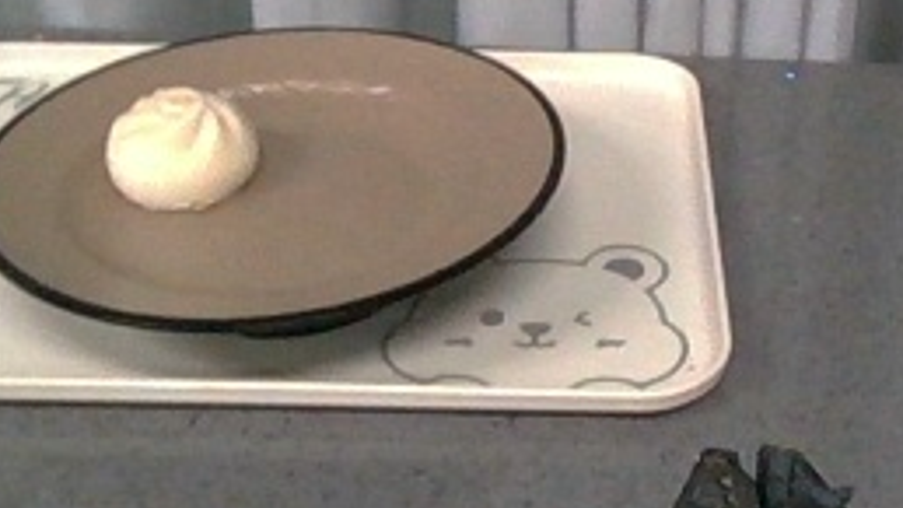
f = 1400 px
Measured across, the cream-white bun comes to 6 cm.
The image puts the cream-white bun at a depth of 54 cm.
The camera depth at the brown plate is 59 cm.
